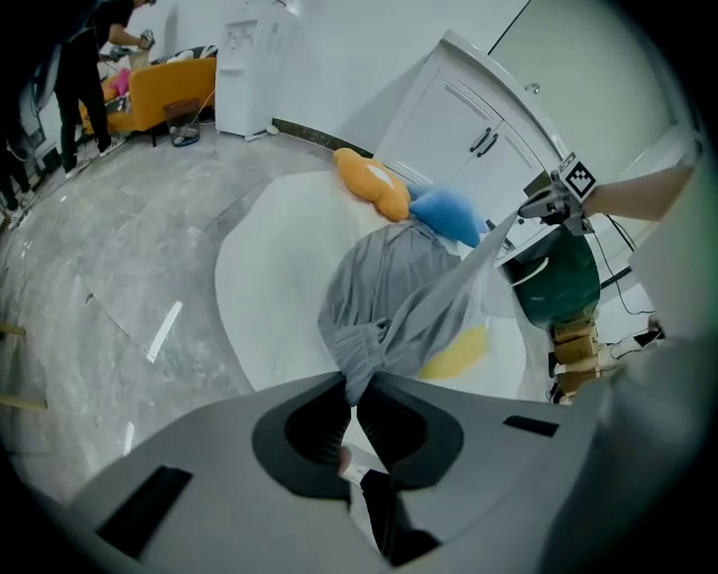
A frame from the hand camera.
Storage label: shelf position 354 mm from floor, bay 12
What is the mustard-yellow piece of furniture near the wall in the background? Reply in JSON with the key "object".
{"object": "sofa"}
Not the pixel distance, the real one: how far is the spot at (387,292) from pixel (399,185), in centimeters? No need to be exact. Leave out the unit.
44
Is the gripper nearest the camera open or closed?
It is closed, with its tips pinching something.
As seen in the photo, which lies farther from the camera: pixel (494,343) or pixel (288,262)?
pixel (494,343)
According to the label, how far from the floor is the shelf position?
The label puts the shelf position 354 mm from the floor.
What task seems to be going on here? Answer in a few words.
Handling or spreading out grey fabric
